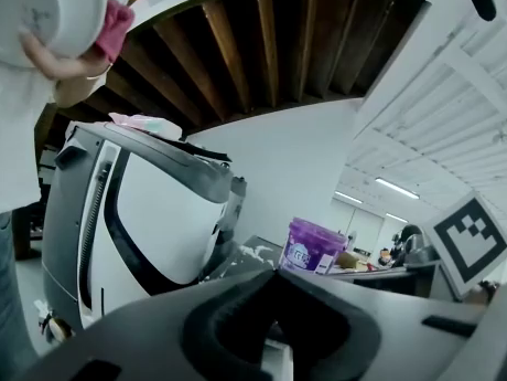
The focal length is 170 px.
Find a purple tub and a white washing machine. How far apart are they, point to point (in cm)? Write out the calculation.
Purple tub: pixel (314, 245), depth ≈ 38.4 cm
White washing machine: pixel (157, 212), depth ≈ 39.5 cm
Offset in the image plane ≈ 41.9 cm
Depth offset = 39.5 − 38.4 = 1.1 cm
Straight-line distance = √(offset in the image plane² + depth offset²) = √(41.9² + 1.1²) = 41.9 cm
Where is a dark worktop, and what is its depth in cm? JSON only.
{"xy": [251, 249], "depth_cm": 53.9}
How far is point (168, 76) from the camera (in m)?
1.00
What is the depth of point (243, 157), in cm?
170.7
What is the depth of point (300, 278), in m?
0.09
